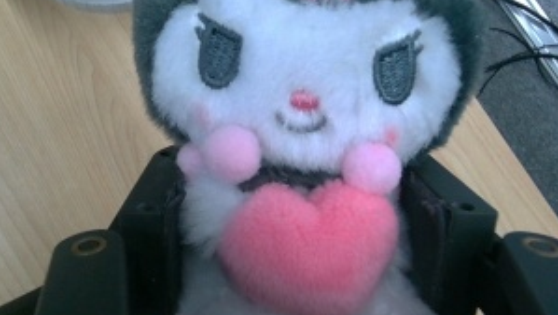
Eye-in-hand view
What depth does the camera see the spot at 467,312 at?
Somewhere near 8 centimetres.
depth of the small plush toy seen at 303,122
Approximately 7 centimetres.
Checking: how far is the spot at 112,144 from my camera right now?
That's 31 centimetres.
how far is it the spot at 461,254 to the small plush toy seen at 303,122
Somewhere around 4 centimetres.
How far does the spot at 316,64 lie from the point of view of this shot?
Its depth is about 7 centimetres.
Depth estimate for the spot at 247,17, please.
7 centimetres from the camera.
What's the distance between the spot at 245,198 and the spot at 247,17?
It comes to 3 centimetres.
